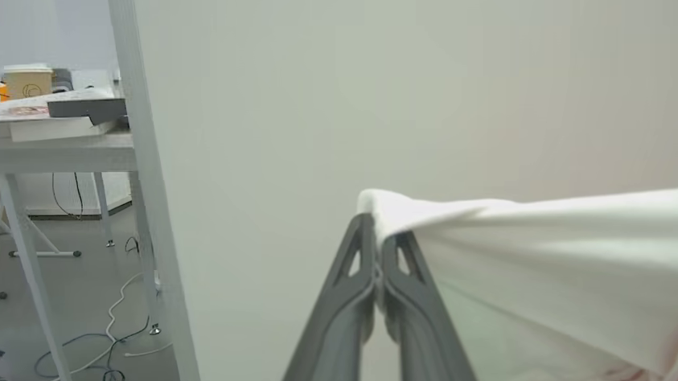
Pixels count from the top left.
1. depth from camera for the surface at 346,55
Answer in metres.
0.358m
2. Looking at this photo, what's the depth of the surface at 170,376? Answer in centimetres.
119.6cm
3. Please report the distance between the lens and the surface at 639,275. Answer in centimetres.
10.6cm
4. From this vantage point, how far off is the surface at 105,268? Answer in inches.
76.2in
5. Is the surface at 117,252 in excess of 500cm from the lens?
No
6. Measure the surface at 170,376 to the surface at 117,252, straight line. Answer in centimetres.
115.6cm
